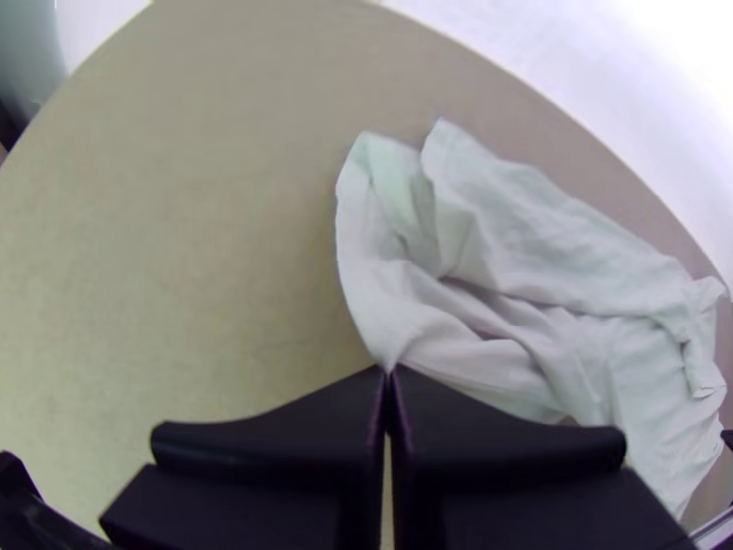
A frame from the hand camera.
### Who is nearer to the camera, pixel (642, 315) or pixel (311, 265)?
Pixel (311, 265).

### Tell me the distance between the camera and pixel (453, 98). No need to be exact. Don't use digits.
Thirty centimetres.

### Is pixel (188, 218) at less than 10 centimetres from the camera? Answer yes or no.
No.

### Do you think pixel (245, 39) or pixel (179, 235) is closer to the camera?
Pixel (179, 235).

### please estimate depth for pixel (207, 181)
No need to be exact. Don't use digits.
Twenty centimetres.

